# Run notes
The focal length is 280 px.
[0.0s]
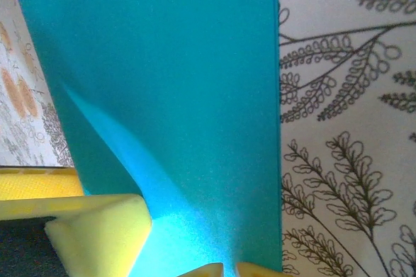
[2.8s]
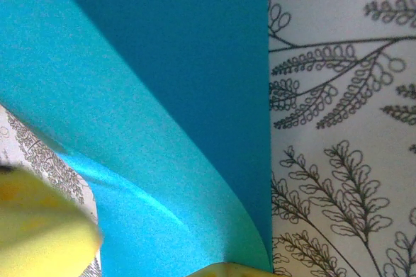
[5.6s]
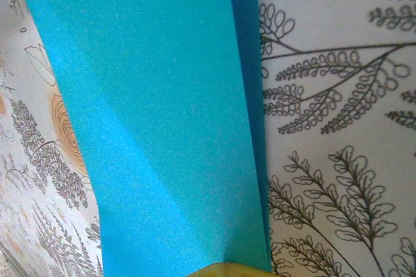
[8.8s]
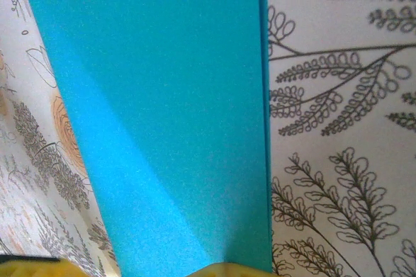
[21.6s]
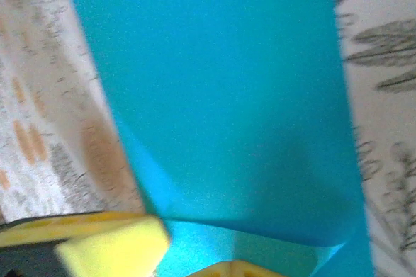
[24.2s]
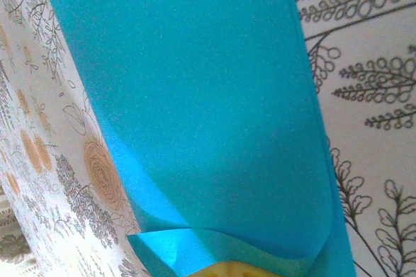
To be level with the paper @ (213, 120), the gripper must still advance 0.6 cm.
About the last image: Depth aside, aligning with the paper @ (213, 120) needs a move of 0.5 cm left and 5.1 cm up.
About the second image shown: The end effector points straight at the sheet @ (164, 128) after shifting 2.0 cm left and 4.9 cm up.
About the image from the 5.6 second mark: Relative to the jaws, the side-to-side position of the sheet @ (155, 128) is 2.3 cm left.
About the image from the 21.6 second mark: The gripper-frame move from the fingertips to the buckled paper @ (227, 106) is 0.2 cm left, 5.5 cm up and 0.8 cm forward.
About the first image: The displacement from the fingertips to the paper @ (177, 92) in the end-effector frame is 1.6 cm left, 5.9 cm up and 1.0 cm forward.
